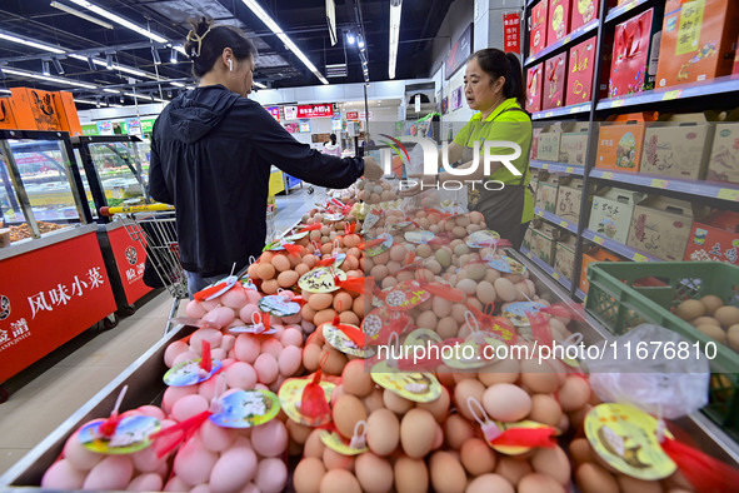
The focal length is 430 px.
The cardboard gift box at pixel column 635, row 54 lies at roughly 6 ft from the camera.
Pixel column 63, row 153 is at a depth of 7 ft.
In this image, pixel column 39, row 180 is behind pixel column 6, row 294 by roughly 2 ft.
The distance from the camera to pixel column 68, row 237 is 7 ft.
